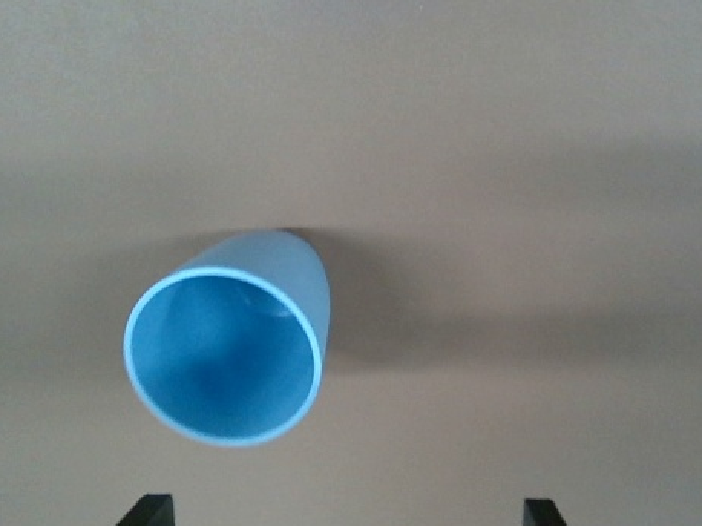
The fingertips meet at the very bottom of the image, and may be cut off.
Query: Check whether the bright cup lies right of the TCP.
1) Yes 2) No
Result: 2
Query: How much reach is still needed along the approach axis to get level with the bright cup?
1) 9cm 2) 15cm
Result: 2
